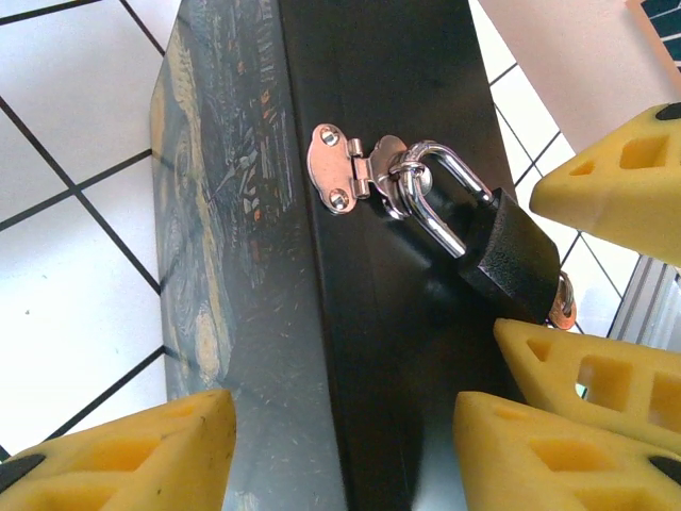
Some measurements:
### Estimate the camera's range to the spot at (172, 145). A rough figure will do.
0.21 m.

### I need to know: is the spot at (235, 217) nearer the camera than the spot at (147, 272) is? Write 1 for yes and 0 for no.
1

### How much is the distance from the spot at (147, 272) to the spot at (172, 145)? A rough figure will do.
0.08 m or so.

### How far does the camera sit from the spot at (458, 359)? A rough figure will do.
0.11 m, roughly.

### Need to know the nearer one: the spot at (587, 152) or the spot at (608, 376).
I'd say the spot at (608, 376).

